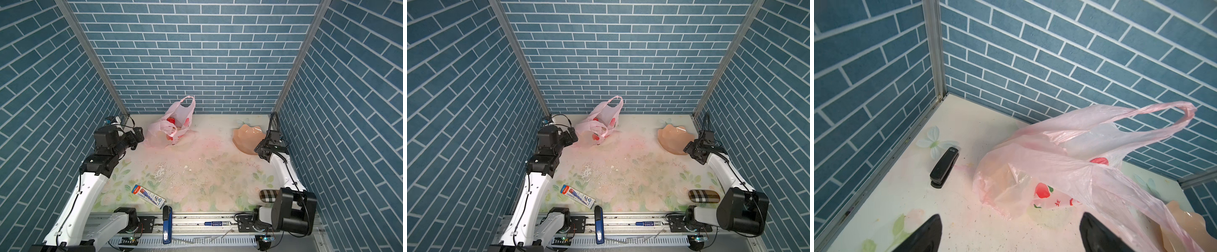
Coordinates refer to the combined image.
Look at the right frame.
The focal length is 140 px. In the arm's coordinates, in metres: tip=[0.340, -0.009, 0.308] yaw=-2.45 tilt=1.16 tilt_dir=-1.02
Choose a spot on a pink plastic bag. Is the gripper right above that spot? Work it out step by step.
Pink plastic bag: at (1064, 174)
Where the gripper would land: (967, 248)
Error right in the image ≈ 0.101 m
Error up in the image ≈ 0.067 m
Image right, in the arm's axes = (cos(yaw), sin(yaw)) = (cos(-2.45), sin(-2.45)) = (-0.770, -0.638)
Image up, in the arm's axes = (-sin(yaw), cos(yaw)) = (0.638, -0.770)
Move = error right * image right + error up * image up = 0.101 * (-0.770, -0.638) + 0.067 * (0.638, -0.770) = (-0.035, -0.116) m
New position = tip + move = (0.340, -0.009) + (-0.035, -0.116) = (0.305, -0.125) m
Distance to move = sqrt((-0.035)^2 + (-0.116)^2) = 0.121 m
Lined up (within 0.02 m)? 0.121 >= 0.02, so no
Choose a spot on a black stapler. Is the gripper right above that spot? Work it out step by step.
Black stapler: at (944, 168)
Where the gripper would land: (967, 248)
Error right in the image ≈ -0.088 m
Error up in the image ≈ 0.153 m
Image right, in the arm's axes = (cos(yaw), sin(yaw)) = (cos(-2.45), sin(-2.45)) = (-0.770, -0.638)
Image up, in the arm's axes = (-sin(yaw), cos(yaw)) = (0.638, -0.770)
Move = error right * image right + error up * image up = -0.088 * (-0.770, -0.638) + 0.153 * (0.638, -0.770) = (0.165, -0.062) m
New position = tip + move = (0.340, -0.009) + (0.165, -0.062) = (0.505, -0.071) m
Distance to move = sqrt(0.165^2 + (-0.062)^2) = 0.176 m
Lined up (within 0.02 m)? 0.176 >= 0.02, so no
